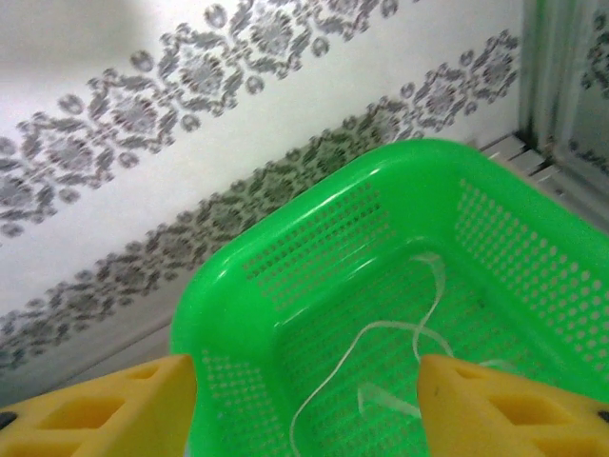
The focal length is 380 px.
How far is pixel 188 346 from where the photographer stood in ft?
0.90

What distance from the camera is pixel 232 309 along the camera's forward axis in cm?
31.4

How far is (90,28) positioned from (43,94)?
0.192 ft

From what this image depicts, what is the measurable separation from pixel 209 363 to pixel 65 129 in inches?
7.95

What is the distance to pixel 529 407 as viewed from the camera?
71 millimetres

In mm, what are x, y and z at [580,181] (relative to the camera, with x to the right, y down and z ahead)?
(273, -51, 366)

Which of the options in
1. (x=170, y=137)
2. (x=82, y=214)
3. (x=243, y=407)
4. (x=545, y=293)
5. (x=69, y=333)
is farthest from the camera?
(x=69, y=333)

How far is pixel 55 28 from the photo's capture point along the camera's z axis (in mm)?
232

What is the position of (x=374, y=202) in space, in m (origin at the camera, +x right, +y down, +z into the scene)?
(0.059, -0.026, 0.317)

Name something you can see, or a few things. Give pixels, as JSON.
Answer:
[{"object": "whitish cable", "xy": [382, 324]}]

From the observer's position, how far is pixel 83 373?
44.1cm

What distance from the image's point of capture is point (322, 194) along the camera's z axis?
0.997ft

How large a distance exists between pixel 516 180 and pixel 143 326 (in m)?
0.40

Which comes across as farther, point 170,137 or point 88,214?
point 88,214

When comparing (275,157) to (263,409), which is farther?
(275,157)

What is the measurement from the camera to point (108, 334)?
0.43m

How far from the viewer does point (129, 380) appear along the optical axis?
7.5cm

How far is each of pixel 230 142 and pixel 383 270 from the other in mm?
178
